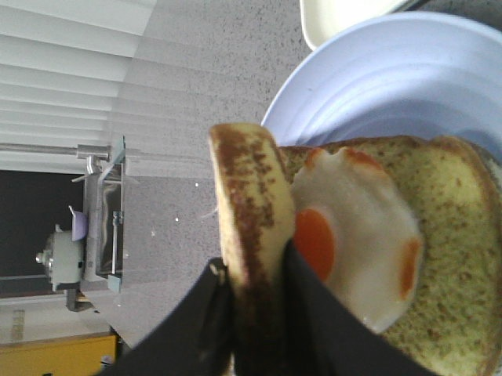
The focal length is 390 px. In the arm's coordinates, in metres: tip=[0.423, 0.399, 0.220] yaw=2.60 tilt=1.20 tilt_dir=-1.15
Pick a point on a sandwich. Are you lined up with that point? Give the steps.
Sandwich: pixel (440, 182)
Where the gripper would land if it went straight down: (412, 277)
Offset right in the image ≈ 0.011 m
Offset up in the image ≈ 0.034 m
Image right, in the arm's axes = (cos(yaw), sin(yaw)) = (cos(2.60), sin(2.60)) = (-0.857, 0.516)
Image up, in the arm's axes = (-sin(yaw), cos(yaw)) = (-0.516, -0.857)
Move = offset right × image right + offset up × image up = 0.011 × (-0.857, 0.516) + 0.034 × (-0.516, -0.857) = (-0.027, -0.023) m
New position = tip + move = (0.423, 0.399) + (-0.027, -0.023) = (0.396, 0.376) m
Distance to move = √((-0.027)² + (-0.023)²) = 0.035 m
Lined up (within 0.02 m)? 0.035 ≥ 0.02, so no
